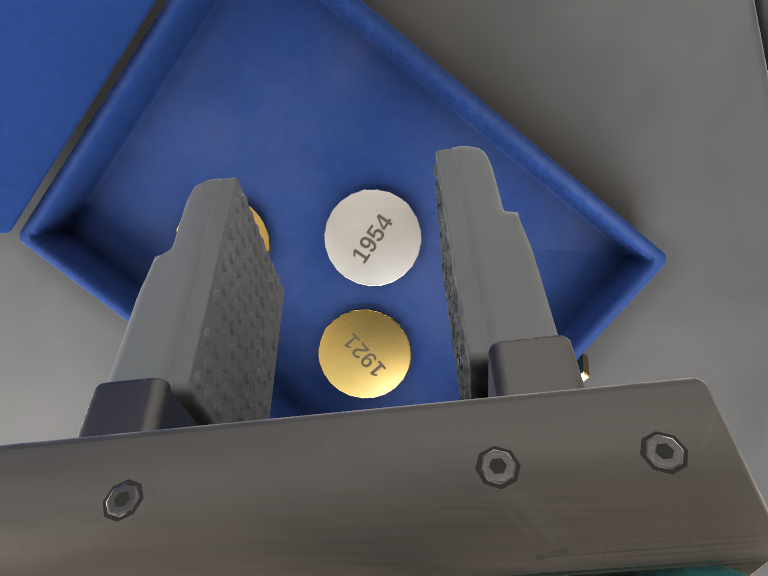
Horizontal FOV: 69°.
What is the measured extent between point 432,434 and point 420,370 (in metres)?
0.13

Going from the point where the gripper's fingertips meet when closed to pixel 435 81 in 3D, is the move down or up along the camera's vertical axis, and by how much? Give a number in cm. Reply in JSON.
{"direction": "up", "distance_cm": 4.5}

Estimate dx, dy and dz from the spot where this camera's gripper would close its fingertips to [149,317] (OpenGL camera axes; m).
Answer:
(-0.031, -0.019, 0.038)

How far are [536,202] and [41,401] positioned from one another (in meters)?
0.19

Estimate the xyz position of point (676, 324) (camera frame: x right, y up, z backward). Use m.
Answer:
(0.099, -0.012, -0.190)

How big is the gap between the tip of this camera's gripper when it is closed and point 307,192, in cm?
5.9

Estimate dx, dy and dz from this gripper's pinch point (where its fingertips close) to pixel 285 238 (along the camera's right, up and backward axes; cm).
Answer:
(-2.5, 0.3, -5.7)

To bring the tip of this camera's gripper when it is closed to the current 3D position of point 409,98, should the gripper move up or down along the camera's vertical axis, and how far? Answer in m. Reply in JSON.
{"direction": "up", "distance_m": 0.046}

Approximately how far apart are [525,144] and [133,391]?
0.12m

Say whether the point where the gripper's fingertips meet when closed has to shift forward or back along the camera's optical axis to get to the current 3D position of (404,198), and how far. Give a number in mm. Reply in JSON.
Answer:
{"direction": "forward", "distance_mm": 52}

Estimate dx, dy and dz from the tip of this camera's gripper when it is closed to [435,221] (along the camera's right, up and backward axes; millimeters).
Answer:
(25, 8, -53)

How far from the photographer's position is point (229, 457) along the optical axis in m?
0.07

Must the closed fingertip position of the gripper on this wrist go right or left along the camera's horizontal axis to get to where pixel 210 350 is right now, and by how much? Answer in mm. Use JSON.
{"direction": "left", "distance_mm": 21}

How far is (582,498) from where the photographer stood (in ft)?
0.19

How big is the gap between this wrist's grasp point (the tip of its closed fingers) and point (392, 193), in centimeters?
5.4

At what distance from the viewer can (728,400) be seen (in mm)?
194

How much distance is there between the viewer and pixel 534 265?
0.09m

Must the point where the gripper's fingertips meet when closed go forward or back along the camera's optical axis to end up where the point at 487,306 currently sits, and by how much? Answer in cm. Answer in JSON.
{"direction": "back", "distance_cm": 4.6}

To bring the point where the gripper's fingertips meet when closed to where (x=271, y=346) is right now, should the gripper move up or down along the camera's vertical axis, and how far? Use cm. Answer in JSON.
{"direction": "down", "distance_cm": 2.7}

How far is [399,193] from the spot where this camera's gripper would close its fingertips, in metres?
0.06
